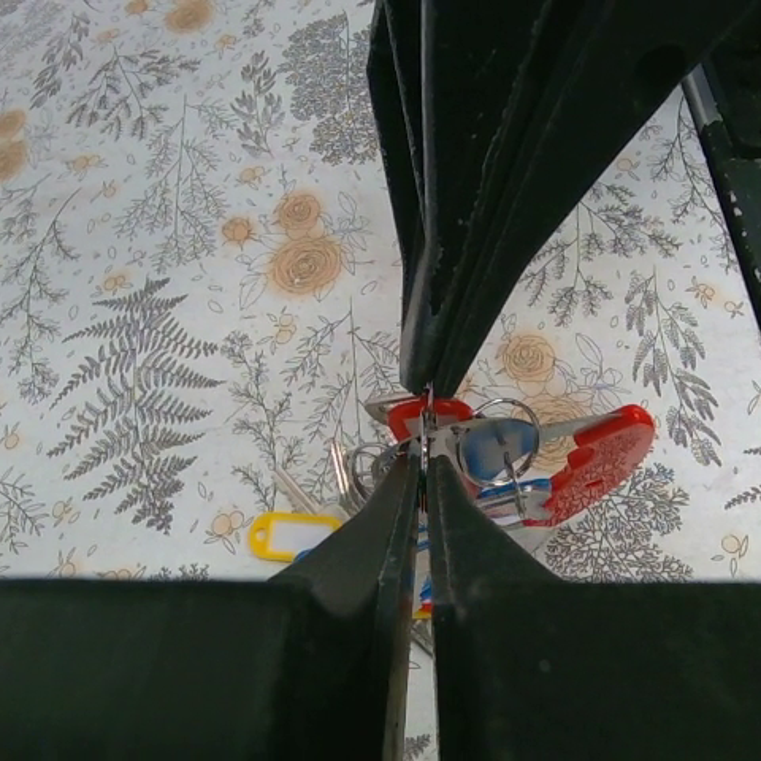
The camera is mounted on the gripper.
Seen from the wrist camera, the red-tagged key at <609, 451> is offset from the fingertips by 0.053 m right.
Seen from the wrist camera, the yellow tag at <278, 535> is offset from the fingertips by 0.070 m left.
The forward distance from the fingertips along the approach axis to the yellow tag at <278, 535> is 0.051 m.
